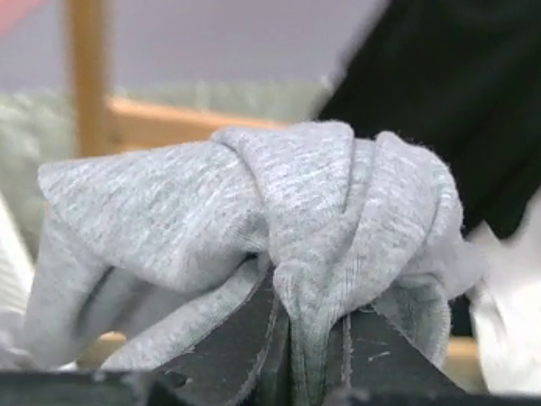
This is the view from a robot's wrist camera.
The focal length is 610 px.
What distance is the spot at (16, 89) from the camera at in cm? No need to be exact.
The camera is separated from the spot at (16, 89) by 65cm.
What's the distance between the spot at (459, 46) and the spot at (2, 170) in cm? No need to be exact.
Measured in 3D, the distance from the spot at (459, 46) to the spot at (2, 170) is 43cm.
Do you think the spot at (97, 309) or the spot at (2, 170) is closer to the camera?
Of the spot at (97, 309) and the spot at (2, 170), the lower depth value goes to the spot at (97, 309).
From the camera, how far is the spot at (459, 46) in cm? No need to be exact.
The scene depth at the spot at (459, 46) is 38cm.
How far apart are the spot at (412, 53) and the spot at (52, 111) in real space, point to point in cm? No need to be exact.
The 3D distance between the spot at (412, 53) and the spot at (52, 111) comes to 39cm.
